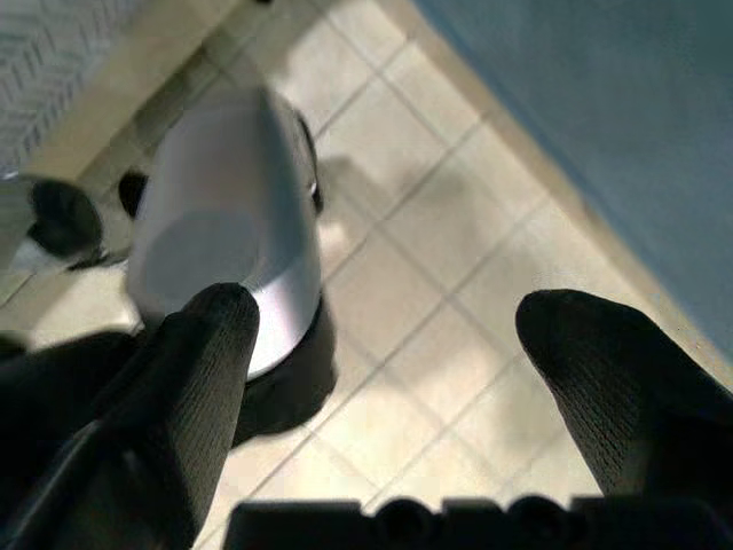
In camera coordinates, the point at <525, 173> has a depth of 73.3 cm.
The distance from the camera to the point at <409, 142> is 70.0 cm.
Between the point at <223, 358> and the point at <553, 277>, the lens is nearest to the point at <223, 358>.
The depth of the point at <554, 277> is 77.3 cm.
